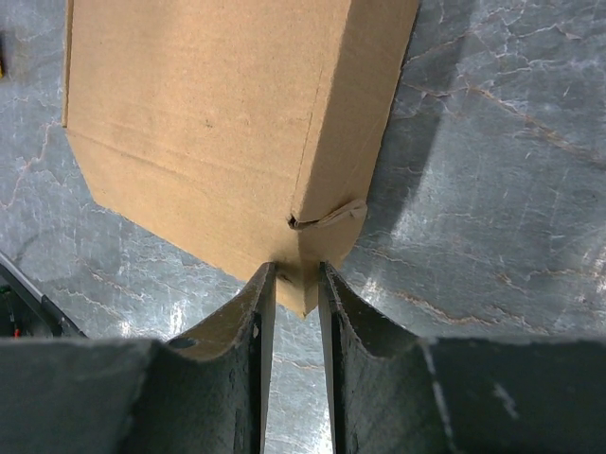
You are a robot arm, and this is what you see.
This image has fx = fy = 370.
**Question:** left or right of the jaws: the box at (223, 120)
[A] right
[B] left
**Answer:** [B]

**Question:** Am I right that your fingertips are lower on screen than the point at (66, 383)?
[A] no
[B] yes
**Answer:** [A]

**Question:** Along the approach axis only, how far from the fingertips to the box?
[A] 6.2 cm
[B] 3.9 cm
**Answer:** [B]

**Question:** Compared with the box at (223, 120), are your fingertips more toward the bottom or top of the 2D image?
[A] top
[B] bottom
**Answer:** [B]

